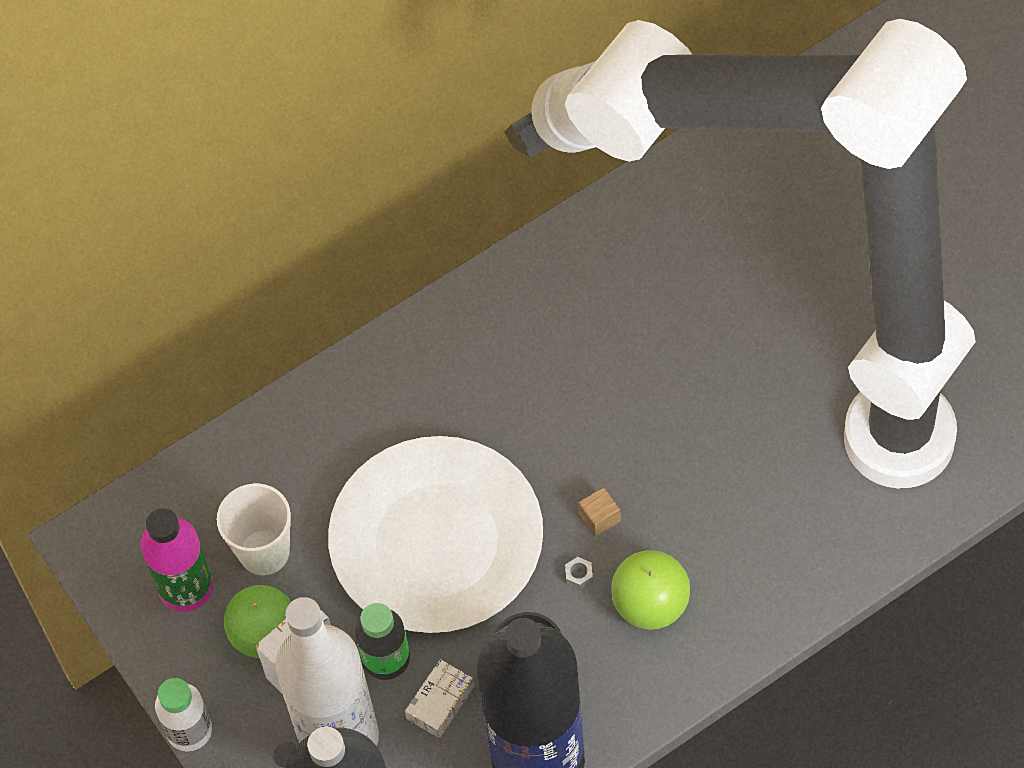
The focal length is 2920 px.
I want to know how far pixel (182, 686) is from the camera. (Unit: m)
2.71m.

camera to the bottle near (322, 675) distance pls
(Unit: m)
2.58m.

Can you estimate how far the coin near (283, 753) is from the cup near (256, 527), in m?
0.23m.

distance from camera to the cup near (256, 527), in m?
2.88m.

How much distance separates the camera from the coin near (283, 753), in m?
2.78m.

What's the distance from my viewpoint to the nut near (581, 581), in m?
2.83m.

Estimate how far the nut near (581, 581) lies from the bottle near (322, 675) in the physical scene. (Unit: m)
0.35m.

